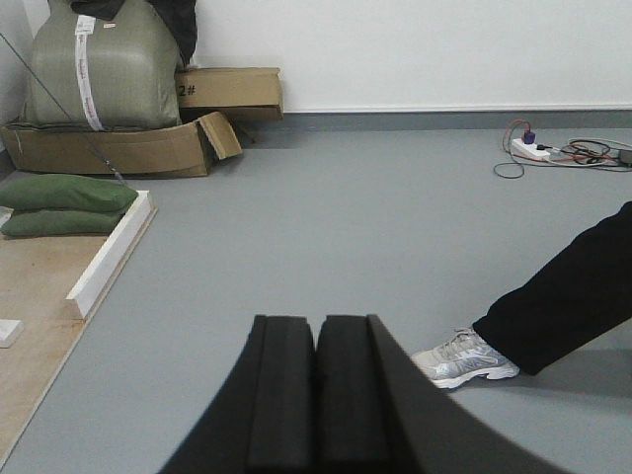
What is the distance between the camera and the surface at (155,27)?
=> 2.133 m
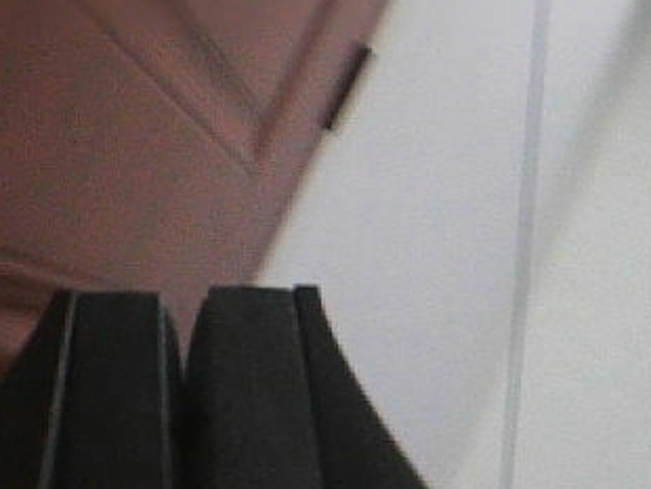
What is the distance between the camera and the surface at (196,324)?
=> 0.113 m
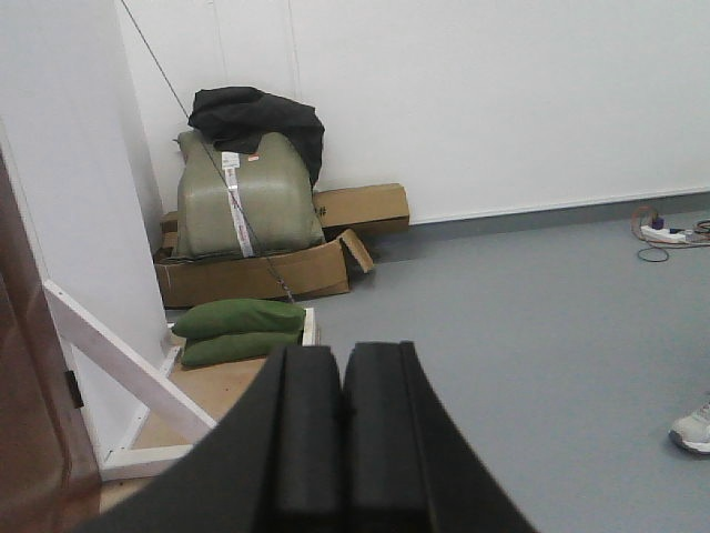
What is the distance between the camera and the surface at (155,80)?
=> 2.613 m
